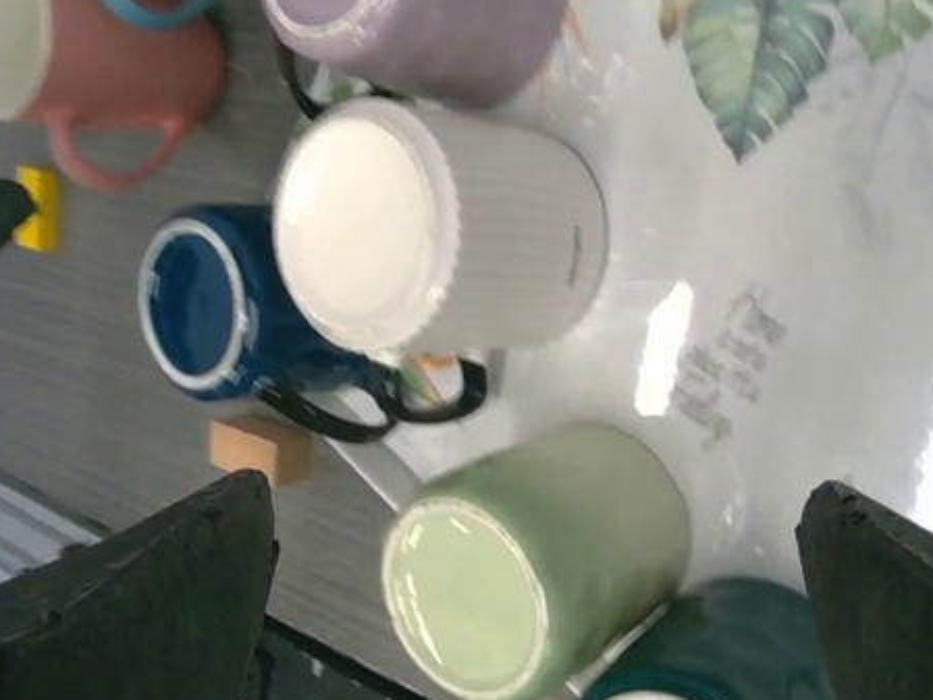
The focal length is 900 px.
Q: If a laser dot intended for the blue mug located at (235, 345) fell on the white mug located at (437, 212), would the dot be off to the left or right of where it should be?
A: right
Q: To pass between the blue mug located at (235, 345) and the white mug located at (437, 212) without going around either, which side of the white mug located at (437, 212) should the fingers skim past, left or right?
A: left
